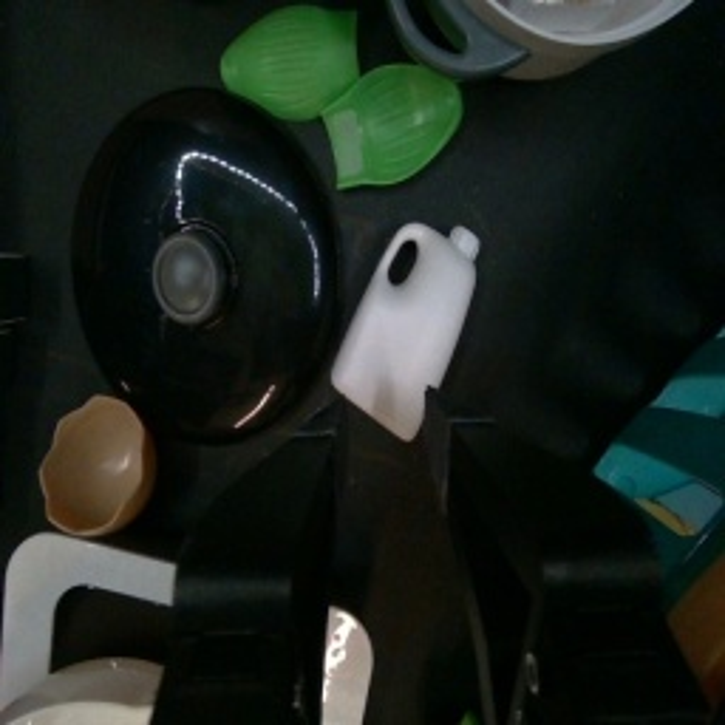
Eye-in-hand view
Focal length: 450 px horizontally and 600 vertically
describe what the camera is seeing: A gripper's dark jaws point at a small white jug-shaped bottle on a dark surface, with a shiny black lid, two green leaf-like pieces, a tan wavy-edged cup and some partly visible containers around it.
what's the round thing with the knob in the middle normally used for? It's a lid, used to cover a pot or pan while cooking.
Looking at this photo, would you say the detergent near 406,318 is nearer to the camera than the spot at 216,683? No
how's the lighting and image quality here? Dim, a bit soft and grainy
